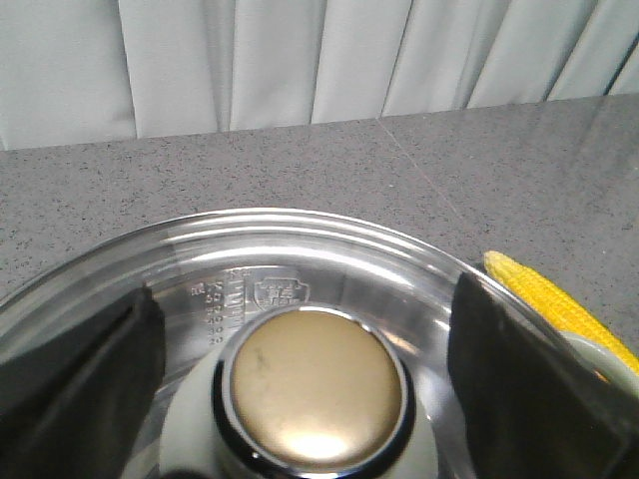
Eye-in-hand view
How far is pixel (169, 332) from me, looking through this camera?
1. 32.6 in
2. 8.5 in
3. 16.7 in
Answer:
2
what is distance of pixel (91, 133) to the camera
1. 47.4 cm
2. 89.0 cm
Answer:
1
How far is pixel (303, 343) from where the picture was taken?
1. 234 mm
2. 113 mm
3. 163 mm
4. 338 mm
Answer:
2
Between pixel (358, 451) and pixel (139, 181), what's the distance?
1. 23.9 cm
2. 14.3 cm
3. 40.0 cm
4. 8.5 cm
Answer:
3
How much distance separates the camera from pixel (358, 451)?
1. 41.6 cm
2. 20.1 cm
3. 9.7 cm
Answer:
3
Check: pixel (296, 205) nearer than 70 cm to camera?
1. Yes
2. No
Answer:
1
